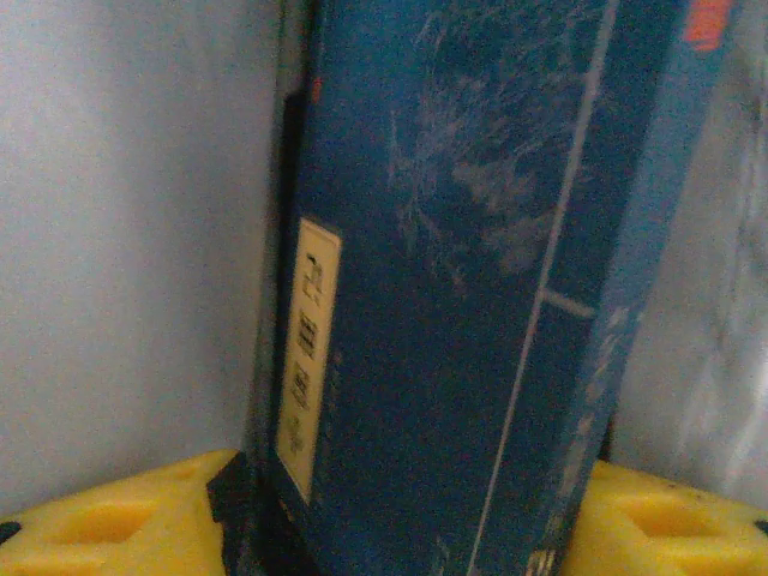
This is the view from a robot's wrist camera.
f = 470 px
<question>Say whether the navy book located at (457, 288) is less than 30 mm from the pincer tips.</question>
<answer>no</answer>
